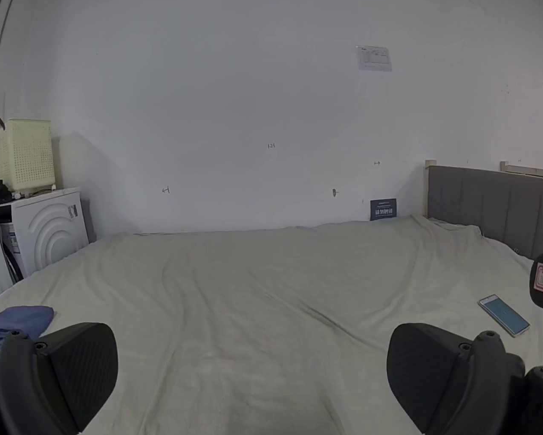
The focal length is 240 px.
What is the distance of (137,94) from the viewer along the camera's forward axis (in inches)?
47.41

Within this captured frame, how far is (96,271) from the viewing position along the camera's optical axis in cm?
78.7

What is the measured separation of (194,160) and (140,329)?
1011mm

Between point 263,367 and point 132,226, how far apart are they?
4.396 ft

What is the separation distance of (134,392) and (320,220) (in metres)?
1.22

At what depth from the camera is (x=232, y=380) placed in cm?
37.9

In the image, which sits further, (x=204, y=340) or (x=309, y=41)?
(x=309, y=41)

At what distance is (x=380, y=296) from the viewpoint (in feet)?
1.97

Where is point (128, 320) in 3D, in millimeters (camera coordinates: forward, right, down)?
(529, -369, 277)

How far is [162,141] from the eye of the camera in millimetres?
1278

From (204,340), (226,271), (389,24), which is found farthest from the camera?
(389,24)

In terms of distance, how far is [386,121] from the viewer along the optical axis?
4.106 feet

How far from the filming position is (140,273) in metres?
0.79

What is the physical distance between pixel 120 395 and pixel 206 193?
3.758ft

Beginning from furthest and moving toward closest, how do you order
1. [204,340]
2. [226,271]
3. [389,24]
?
[389,24] → [226,271] → [204,340]

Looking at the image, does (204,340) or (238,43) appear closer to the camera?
(204,340)

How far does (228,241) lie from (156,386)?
822mm

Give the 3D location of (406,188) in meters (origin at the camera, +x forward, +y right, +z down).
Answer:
(1.335, 0.827, -0.165)

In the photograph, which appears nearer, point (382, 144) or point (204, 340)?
point (204, 340)

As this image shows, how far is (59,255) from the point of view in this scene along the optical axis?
1.00 m

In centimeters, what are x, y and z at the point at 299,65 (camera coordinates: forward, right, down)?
(118.5, 17.3, -85.1)

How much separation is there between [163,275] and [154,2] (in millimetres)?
1693

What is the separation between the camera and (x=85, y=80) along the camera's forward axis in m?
1.16
